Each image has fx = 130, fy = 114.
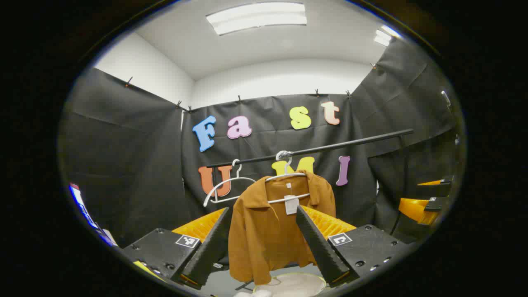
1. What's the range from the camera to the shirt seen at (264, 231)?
approximately 33 cm
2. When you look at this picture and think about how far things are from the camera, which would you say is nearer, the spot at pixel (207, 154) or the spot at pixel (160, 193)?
the spot at pixel (160, 193)
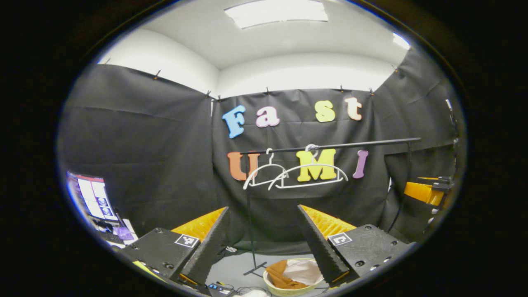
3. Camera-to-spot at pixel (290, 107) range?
approximately 109 cm
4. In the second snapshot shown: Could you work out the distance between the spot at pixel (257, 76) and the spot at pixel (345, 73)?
approximately 127 cm
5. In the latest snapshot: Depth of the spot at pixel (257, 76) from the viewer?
approximately 164 cm
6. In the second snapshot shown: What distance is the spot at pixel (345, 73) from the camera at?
approximately 122 cm
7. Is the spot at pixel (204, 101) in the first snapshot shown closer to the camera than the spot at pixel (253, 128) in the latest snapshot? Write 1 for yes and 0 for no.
0
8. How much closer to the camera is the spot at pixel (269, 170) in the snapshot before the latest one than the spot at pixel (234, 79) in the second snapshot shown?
77 cm
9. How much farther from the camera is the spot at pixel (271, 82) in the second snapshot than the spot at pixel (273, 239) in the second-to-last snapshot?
126 cm
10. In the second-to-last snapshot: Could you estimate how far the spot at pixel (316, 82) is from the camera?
approximately 149 cm
